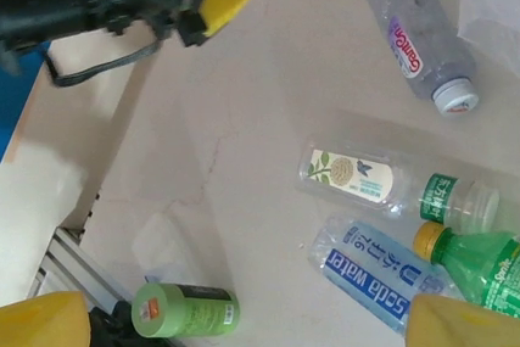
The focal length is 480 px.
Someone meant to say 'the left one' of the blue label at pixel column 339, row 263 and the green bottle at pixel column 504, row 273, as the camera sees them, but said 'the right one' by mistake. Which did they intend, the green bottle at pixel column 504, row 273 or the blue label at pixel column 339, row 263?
the blue label
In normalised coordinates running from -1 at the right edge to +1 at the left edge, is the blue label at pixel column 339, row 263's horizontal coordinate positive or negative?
negative
